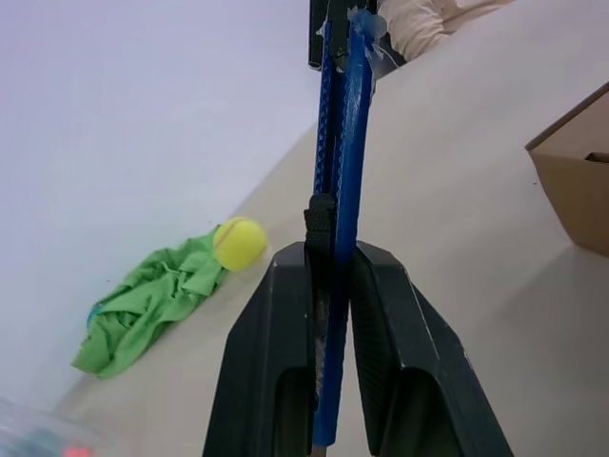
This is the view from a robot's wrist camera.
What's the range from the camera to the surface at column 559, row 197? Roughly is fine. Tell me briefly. The surface at column 559, row 197 sits 7 inches from the camera.
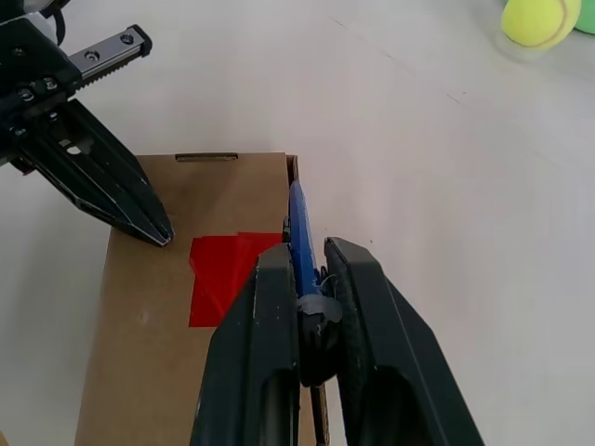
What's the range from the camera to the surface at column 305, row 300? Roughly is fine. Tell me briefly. The surface at column 305, row 300 sits 3 inches from the camera.
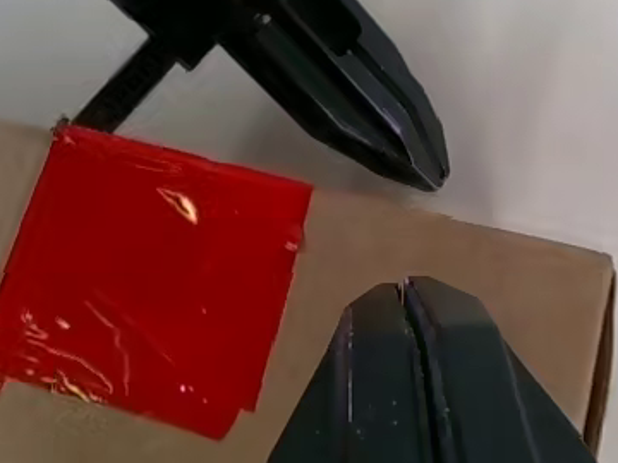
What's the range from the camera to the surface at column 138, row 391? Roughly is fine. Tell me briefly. The surface at column 138, row 391 sits 5 inches from the camera.
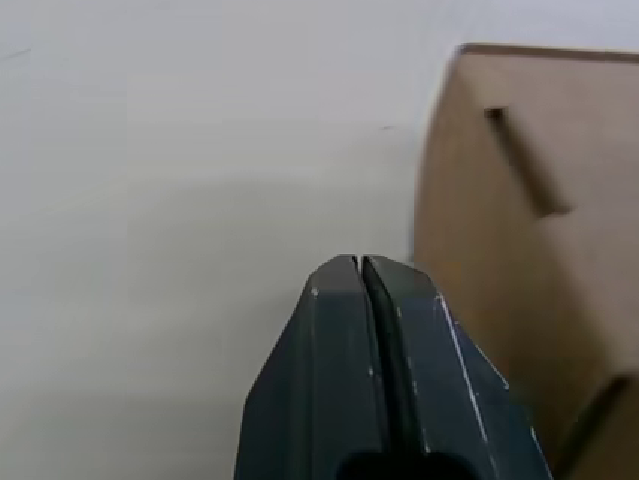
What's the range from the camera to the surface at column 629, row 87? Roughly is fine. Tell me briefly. The surface at column 629, row 87 sits 5 inches from the camera.
